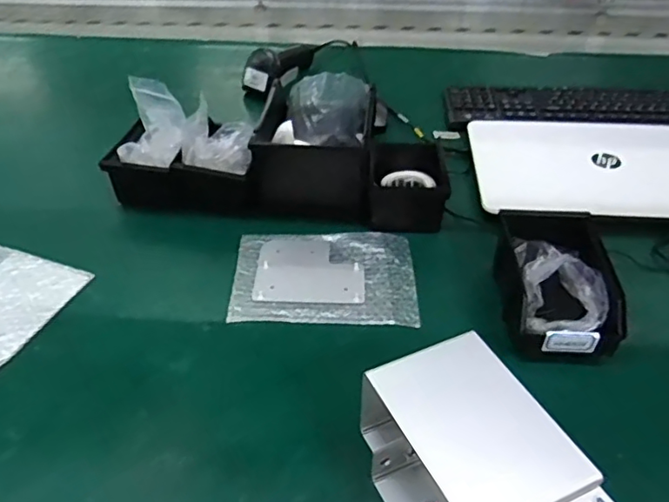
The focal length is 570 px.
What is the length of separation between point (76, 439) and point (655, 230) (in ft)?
2.399

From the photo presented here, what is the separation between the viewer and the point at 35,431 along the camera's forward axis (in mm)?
549

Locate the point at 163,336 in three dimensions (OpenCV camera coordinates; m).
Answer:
(-0.196, 0.098, 0.646)

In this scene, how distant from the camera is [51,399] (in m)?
0.575

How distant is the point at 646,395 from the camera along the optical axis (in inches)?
23.97

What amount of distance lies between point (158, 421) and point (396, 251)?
356 mm

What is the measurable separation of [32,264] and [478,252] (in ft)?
1.872

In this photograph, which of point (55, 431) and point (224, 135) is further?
point (224, 135)

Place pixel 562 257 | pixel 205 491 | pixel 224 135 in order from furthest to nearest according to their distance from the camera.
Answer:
pixel 224 135, pixel 562 257, pixel 205 491

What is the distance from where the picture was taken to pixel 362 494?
0.503 meters

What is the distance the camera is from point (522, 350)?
62.2cm

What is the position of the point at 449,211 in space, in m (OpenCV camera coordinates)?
(0.160, -0.054, 0.813)

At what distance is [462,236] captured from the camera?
78.1cm

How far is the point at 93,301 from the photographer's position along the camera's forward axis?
2.244 feet

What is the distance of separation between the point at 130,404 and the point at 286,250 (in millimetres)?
276

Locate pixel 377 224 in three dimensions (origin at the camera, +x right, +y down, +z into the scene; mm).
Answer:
(56, -35, 755)

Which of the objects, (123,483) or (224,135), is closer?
(123,483)

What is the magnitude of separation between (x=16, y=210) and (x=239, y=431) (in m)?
0.506

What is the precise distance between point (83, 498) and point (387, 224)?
47.1cm

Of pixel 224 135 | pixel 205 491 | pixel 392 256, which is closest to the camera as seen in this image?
pixel 205 491

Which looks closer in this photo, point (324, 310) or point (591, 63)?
point (324, 310)

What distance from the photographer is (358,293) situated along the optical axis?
687 millimetres

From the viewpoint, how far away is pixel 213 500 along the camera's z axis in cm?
49.6
